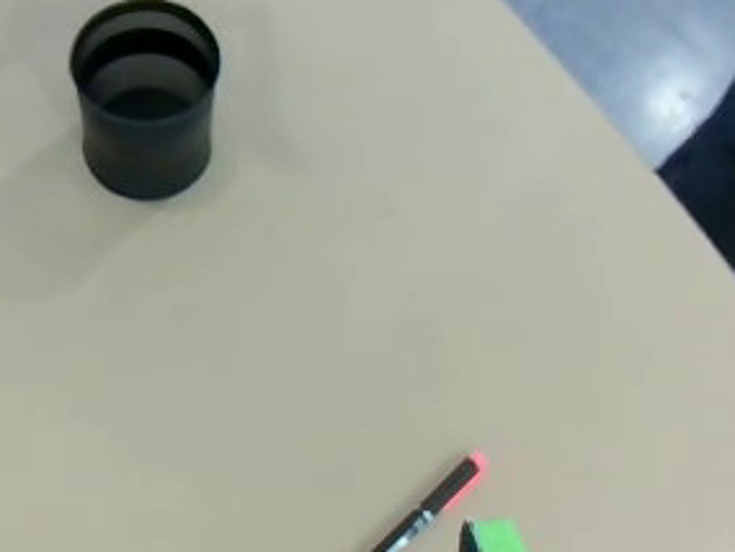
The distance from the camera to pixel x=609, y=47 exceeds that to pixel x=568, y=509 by 135.5 cm.
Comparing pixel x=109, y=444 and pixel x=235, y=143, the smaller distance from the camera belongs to pixel x=109, y=444.
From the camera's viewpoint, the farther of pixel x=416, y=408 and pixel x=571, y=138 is pixel x=571, y=138.
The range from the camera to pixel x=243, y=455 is 52.6 cm.
